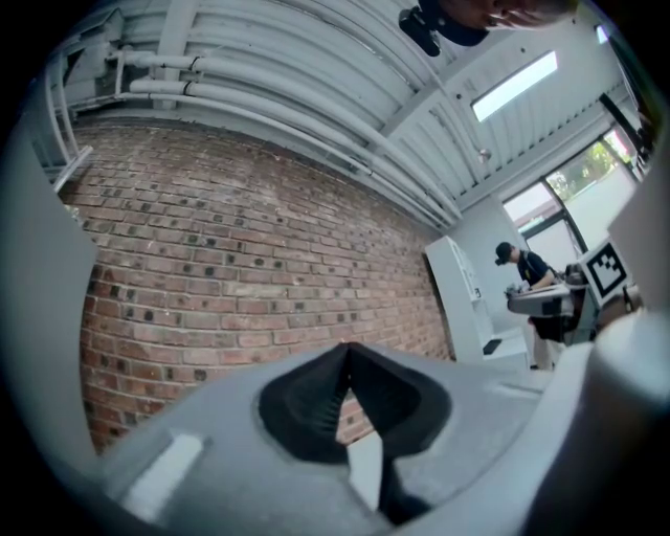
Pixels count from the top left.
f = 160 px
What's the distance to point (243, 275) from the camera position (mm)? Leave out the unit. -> 535
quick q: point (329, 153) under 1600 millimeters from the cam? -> Yes.
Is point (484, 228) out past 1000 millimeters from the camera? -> Yes.
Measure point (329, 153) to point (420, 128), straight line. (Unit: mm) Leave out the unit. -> 976
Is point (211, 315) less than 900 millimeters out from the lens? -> Yes.
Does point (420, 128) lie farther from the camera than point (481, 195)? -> No.
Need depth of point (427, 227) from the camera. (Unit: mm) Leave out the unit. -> 2046
